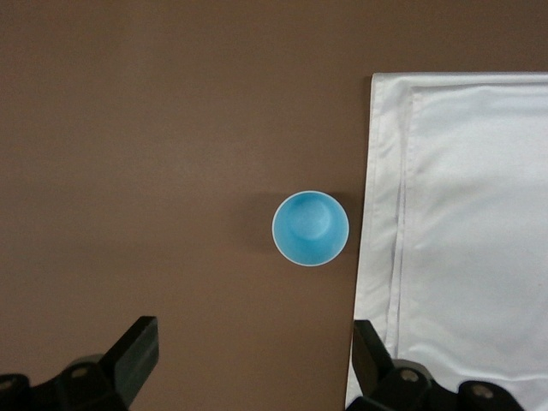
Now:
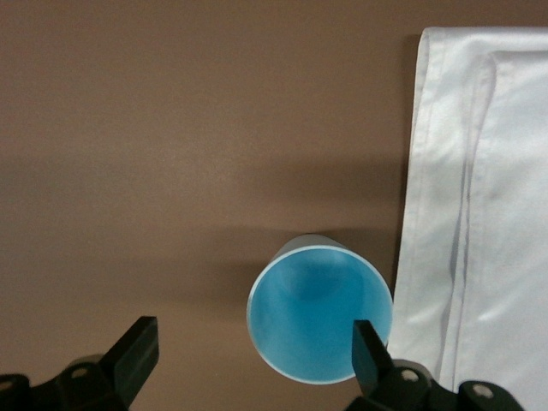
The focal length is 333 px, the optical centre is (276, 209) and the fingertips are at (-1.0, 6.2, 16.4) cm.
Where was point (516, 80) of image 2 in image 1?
[424, 102]
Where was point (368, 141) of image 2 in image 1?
[343, 139]
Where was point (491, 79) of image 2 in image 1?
[412, 102]
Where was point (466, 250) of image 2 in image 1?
[404, 205]
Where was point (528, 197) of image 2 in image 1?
[441, 171]
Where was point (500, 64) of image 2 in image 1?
[414, 94]
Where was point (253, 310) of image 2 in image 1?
[274, 226]
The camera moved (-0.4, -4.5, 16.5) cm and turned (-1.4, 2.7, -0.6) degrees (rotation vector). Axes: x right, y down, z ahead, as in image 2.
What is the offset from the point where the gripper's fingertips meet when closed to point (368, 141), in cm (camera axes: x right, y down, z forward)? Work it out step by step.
Match in image 1: (343, 139)
Lens distortion: small
With the camera's turn undone = (343, 139) rotated by (1.4, -2.7, 0.6) degrees = (328, 132)
Disparity in x = 328 - 368 = -40 px
Pixels from centre = 328 - 276 = 52 px
Depth = (focal length · move right - pixels from centre · move ahead) / disparity = (333 · (-0.4) - 52 · 16.5) / (-40) = (-133.2 - 858) / (-40) = -991.2 / (-40) = 24.8 cm
Right of the camera = (x - centre x) · depth / focal length = (368 - 276) · 24.8 / 333 = 6.9 cm
Down from the camera = (y - centre y) · depth / focal length = (141 - 209) · 24.8 / 333 = -5.1 cm
Offset = (right, down, depth) - fingertips = (6.9, -5.1, 24.8) - (-1.0, 6.2, 16.4) = (7.9, -11.3, 8.4) cm
Between the fingers? no
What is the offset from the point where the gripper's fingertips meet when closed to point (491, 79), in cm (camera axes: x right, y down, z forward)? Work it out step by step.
Match in image 1: (412, 102)
Lens distortion: small
With the camera's turn undone = (412, 102) rotated by (1.4, -2.7, 0.6) degrees = (396, 96)
Disparity in x = 396 - 491 = -95 px
Pixels from centre = 396 - 276 = 120 px
Depth = (focal length · move right - pixels from centre · move ahead) / disparity = (333 · (-0.4) - 120 · 16.5) / (-95) = (-133.2 - 1980) / (-95) = -2113.2 / (-95) = 22.2 cm
Right of the camera ≈ 14.5 cm
Down from the camera ≈ -8.8 cm
Offset = (right, down, depth) - fingertips = (14.5, -8.8, 22.2) - (-1.0, 6.2, 16.4) = (15.5, -15.0, 5.8) cm
Between the fingers? no
